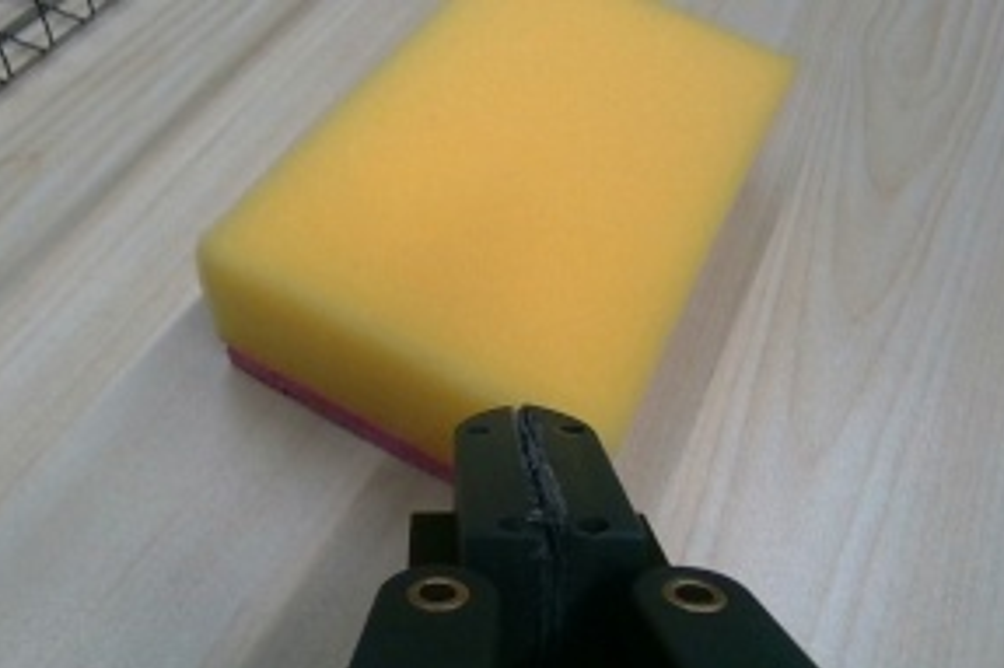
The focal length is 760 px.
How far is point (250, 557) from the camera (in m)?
0.126
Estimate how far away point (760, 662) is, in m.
0.060
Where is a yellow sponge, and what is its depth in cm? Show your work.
Position in the image: (449, 271)
Edges: (318, 127), (683, 298)
Apparent size = √((683 - 318)² + (298 - 127)²) = 403 px
Actual size ≈ 6.9 cm
Distance from the camera = focal length × actual size / apparent size = 760 × 6.9 / 403 = 13.0 cm
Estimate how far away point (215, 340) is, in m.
0.144
